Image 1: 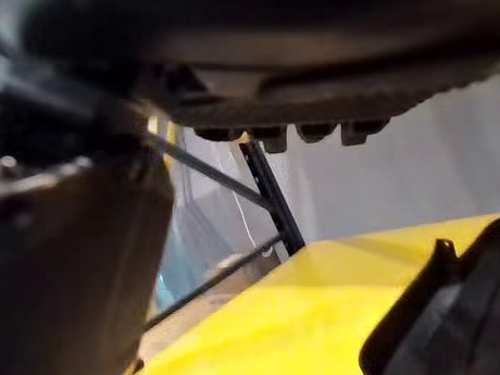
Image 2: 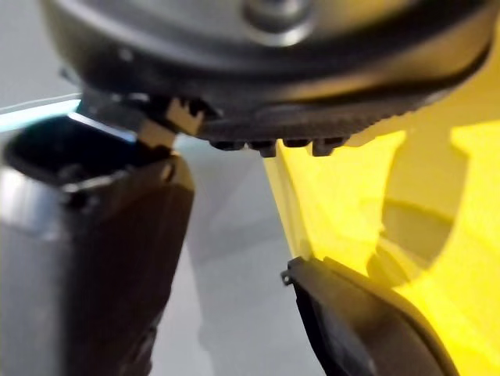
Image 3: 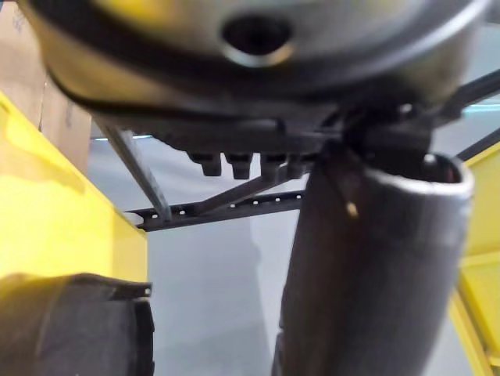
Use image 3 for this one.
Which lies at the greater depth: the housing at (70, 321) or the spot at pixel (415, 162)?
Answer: The housing at (70, 321).
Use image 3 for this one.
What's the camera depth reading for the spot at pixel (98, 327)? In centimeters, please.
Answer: 18.2 cm.
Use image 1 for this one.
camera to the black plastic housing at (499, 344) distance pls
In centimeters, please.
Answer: 22.0 cm.
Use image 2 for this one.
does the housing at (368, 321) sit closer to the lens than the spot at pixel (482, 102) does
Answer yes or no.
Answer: No.
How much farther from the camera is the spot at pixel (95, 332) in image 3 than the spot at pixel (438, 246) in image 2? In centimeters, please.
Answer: 6.3 cm.
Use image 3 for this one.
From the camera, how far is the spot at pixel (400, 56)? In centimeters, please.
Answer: 4.3 cm.
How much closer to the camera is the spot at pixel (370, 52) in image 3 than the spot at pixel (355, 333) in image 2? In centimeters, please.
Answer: 6.4 cm.
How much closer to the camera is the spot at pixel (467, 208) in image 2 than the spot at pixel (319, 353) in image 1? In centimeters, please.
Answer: 22.2 cm.
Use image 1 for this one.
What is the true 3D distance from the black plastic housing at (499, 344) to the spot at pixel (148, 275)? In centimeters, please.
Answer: 26.7 cm.
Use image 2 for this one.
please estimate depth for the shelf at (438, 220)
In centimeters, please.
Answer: 11.2 cm.
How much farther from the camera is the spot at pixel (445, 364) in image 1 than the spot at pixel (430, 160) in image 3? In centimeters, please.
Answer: 17.4 cm.
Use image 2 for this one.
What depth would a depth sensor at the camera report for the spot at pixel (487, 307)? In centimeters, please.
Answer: 9.7 cm.
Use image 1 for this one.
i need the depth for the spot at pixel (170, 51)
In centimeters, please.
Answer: 5.1 cm.
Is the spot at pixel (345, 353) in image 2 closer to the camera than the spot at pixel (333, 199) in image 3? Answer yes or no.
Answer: No.
